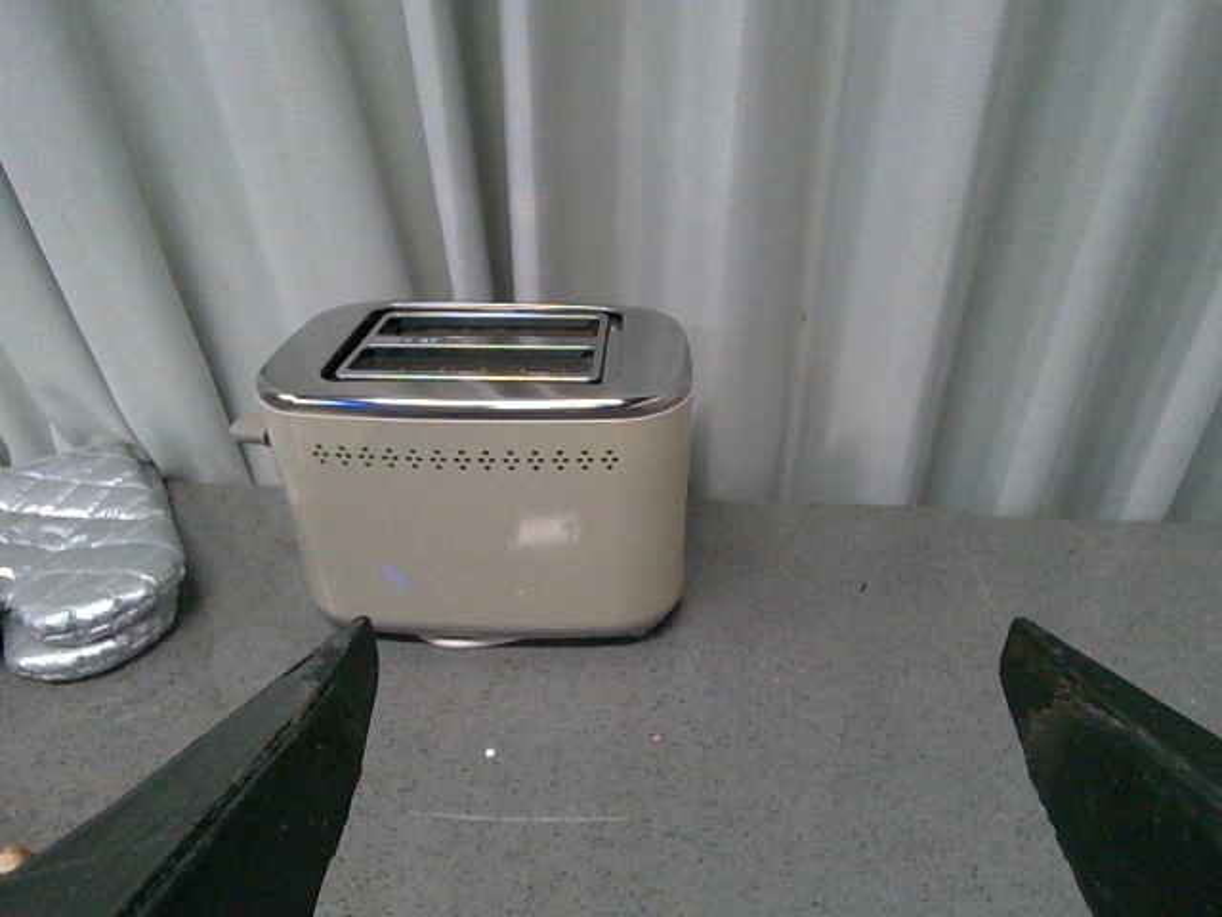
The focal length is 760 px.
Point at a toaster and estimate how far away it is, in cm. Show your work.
Position in the image: (482, 457)
Edges: (279, 471), (687, 477)
Apparent size = √((687 - 279)² + (477 - 471)²) = 408 px
Actual size ≈ 23.5 cm
Distance = focal length × actual size / apparent size = 760 × 23.5 / 408 = 43.8 cm
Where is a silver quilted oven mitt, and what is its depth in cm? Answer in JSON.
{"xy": [90, 545], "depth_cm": 53.3}
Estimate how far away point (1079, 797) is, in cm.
8.4
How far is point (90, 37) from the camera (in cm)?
50.7
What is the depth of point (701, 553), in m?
0.585
